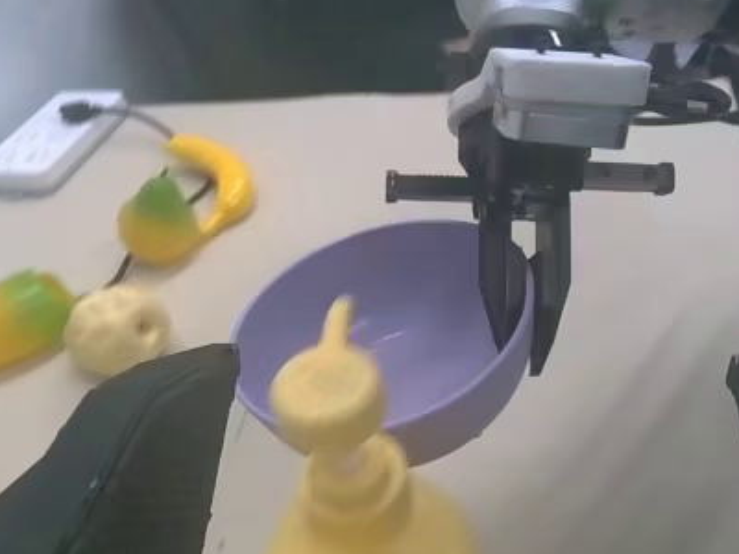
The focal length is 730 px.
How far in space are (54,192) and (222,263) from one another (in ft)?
0.928

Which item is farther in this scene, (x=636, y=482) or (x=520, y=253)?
(x=636, y=482)

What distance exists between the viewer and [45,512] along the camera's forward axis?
63mm

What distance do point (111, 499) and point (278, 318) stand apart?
0.241 meters

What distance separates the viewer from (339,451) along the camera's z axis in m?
0.192

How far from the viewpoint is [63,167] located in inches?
31.26

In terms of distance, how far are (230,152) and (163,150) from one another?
13.1 centimetres

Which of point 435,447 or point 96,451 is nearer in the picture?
point 96,451

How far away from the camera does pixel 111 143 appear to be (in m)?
0.853

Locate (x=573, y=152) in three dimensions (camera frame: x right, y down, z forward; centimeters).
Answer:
(7.7, -4.7, 27.3)

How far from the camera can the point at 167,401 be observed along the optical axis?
3.10 inches

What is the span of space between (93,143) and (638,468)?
0.679 metres

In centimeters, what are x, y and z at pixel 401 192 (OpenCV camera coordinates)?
(1.4, -3.5, 31.1)

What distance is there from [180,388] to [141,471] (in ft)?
0.046

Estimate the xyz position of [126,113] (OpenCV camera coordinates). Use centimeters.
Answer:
(-27.8, -18.7, 87.8)

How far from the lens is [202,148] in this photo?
727mm

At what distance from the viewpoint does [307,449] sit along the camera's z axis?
0.194m

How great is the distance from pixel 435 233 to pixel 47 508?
10.57 inches

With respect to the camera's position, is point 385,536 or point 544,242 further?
point 544,242

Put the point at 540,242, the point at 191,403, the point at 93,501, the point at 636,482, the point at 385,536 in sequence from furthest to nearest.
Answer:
the point at 636,482, the point at 540,242, the point at 385,536, the point at 191,403, the point at 93,501

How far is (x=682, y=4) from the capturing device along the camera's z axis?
28.7 centimetres

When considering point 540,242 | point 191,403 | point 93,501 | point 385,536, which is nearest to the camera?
point 93,501

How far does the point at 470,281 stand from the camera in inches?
12.42
